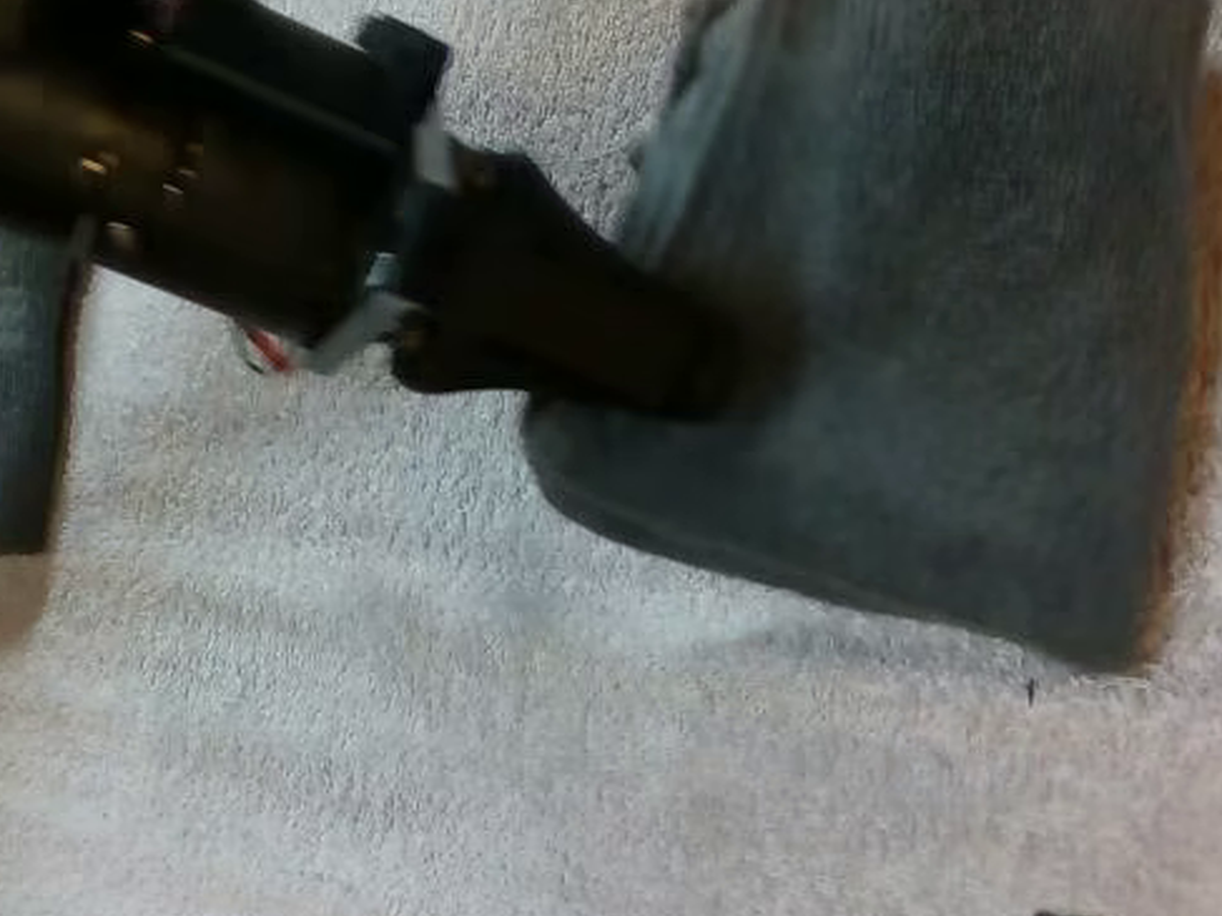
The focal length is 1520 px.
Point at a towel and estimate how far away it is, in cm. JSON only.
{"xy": [914, 171], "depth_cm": 35.8}
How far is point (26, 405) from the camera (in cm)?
55.3
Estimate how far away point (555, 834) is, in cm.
41.0
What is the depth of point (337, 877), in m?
0.451
